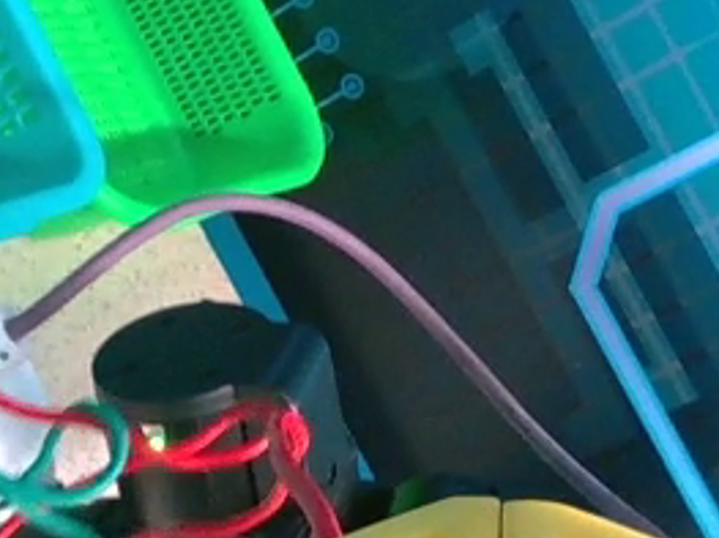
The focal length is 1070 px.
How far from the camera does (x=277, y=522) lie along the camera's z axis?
1.135ft

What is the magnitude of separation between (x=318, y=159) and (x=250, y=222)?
0.348 feet

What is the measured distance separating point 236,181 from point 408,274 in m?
0.156

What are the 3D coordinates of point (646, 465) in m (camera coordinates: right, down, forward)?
(0.199, 0.136, 0.733)

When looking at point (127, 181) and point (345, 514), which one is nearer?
point (345, 514)

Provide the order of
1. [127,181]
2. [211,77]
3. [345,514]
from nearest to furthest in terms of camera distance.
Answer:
1. [345,514]
2. [127,181]
3. [211,77]

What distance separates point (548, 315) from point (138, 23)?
1.176 ft

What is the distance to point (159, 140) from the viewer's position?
0.756m

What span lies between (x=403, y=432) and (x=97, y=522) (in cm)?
44.3

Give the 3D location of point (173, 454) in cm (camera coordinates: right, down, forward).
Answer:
(-5.3, 5.4, 32.7)

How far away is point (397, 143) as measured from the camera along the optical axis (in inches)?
29.52

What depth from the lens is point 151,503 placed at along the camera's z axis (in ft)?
1.118

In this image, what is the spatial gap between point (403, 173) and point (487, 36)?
116 millimetres

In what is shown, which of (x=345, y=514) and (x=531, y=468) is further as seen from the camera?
(x=531, y=468)

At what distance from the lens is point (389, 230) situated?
77.0cm

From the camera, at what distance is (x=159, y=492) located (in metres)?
0.338

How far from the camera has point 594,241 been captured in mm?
707

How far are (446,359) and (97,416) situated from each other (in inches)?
18.57

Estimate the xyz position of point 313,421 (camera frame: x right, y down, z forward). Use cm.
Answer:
(-1.3, 4.7, 34.1)

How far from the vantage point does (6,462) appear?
0.389 meters

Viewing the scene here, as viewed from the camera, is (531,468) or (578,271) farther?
(531,468)

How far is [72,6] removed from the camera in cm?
75.3

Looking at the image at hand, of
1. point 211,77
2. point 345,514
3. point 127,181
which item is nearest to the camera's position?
point 345,514
